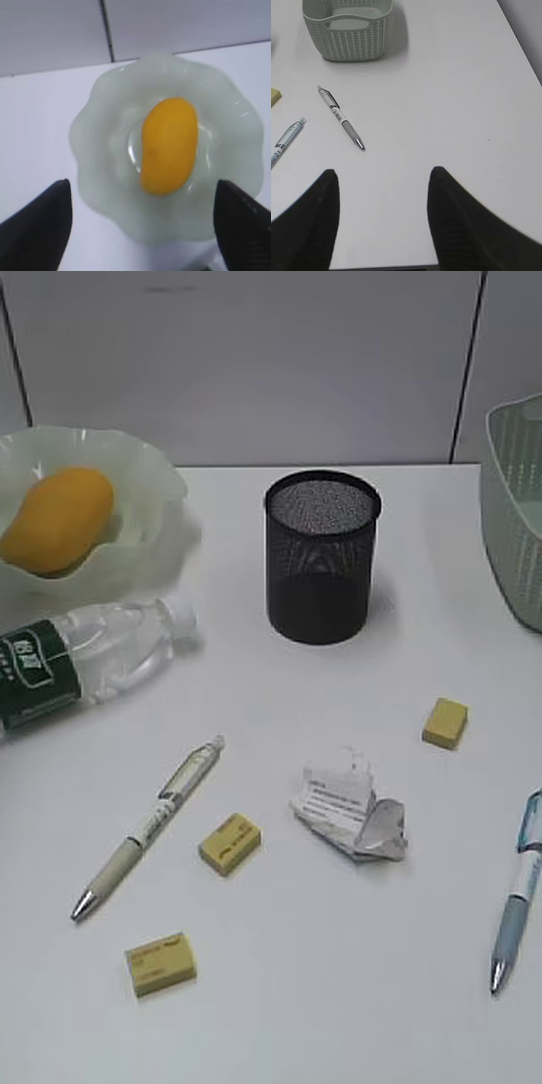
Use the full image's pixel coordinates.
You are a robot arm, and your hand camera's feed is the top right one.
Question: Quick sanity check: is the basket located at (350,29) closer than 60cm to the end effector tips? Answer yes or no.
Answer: Yes.

